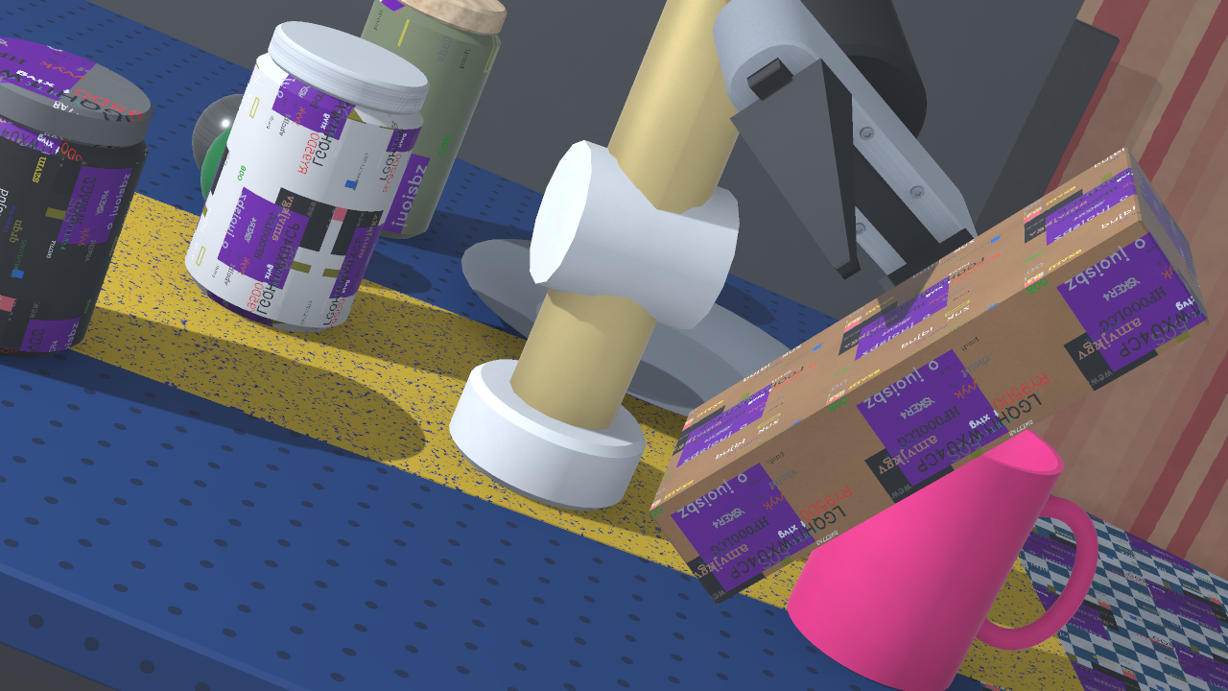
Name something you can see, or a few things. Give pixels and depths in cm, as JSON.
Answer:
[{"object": "jar", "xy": [307, 178], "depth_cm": 97.5}]

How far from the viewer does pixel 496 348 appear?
110.8 centimetres

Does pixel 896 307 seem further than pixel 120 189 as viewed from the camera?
No

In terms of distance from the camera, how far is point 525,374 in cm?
95.0

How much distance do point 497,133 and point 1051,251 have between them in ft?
3.040

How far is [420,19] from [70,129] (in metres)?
0.371

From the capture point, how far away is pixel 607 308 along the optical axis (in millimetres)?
927

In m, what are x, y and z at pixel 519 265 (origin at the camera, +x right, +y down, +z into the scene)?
(-0.056, -0.048, 1.222)

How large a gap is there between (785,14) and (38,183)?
0.320 m

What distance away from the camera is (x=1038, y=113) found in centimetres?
361.4

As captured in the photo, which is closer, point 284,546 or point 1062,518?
point 284,546

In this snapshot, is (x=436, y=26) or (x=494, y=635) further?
(x=436, y=26)

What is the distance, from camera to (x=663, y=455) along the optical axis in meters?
1.061

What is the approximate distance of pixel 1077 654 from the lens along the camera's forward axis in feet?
10.903

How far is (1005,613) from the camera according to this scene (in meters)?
1.050

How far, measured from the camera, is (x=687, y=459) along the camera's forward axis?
660 mm

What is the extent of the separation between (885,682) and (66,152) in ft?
1.372

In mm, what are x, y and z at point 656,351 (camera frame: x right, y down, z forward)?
(25, 4, 1202)
